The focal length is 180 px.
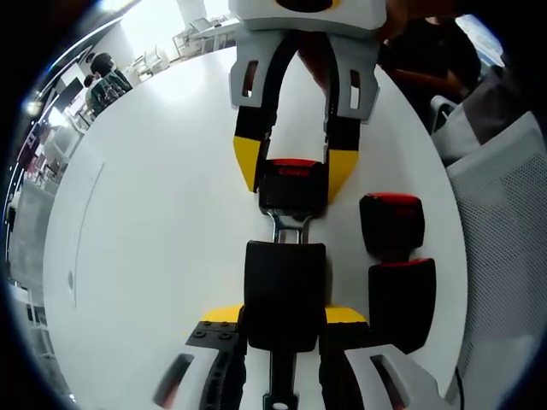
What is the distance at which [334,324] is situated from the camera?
0.255 feet

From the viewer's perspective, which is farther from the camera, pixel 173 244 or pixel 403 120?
pixel 403 120

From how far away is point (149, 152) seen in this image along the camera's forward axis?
0.194 meters

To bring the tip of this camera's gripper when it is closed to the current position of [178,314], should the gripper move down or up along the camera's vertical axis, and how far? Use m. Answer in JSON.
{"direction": "down", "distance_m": 0.028}

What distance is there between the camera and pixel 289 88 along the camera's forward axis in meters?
0.213

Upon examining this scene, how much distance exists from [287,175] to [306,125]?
8.9 centimetres

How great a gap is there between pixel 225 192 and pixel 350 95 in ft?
0.430

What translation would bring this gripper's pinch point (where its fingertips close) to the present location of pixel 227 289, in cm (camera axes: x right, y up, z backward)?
(-4.6, 0.1, -1.6)

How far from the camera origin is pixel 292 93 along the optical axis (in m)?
0.207

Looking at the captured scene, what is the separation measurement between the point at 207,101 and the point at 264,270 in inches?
10.35

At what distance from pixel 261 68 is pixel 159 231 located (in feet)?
0.554

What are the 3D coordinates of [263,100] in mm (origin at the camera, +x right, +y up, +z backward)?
(-12, 80, -104)

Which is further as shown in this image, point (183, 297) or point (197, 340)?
point (183, 297)

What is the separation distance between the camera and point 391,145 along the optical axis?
167 millimetres

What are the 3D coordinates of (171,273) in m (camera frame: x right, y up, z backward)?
(-0.100, -0.051, -0.138)

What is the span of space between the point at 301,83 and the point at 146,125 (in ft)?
0.895

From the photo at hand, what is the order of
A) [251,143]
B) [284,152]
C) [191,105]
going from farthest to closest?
1. [191,105]
2. [284,152]
3. [251,143]

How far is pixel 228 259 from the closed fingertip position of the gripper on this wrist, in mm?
58

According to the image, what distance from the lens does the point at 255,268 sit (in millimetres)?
102

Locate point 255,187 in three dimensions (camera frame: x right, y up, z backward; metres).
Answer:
(-0.022, 0.025, -0.149)

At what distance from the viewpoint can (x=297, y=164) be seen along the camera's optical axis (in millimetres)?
135

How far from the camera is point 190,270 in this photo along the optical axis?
0.138m

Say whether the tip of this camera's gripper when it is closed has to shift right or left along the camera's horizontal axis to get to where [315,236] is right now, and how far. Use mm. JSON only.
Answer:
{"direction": "right", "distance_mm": 24}

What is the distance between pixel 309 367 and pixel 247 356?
50mm

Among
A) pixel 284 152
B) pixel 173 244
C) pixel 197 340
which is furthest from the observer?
pixel 284 152

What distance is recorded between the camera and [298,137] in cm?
17.7

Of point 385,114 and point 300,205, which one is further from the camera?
point 385,114
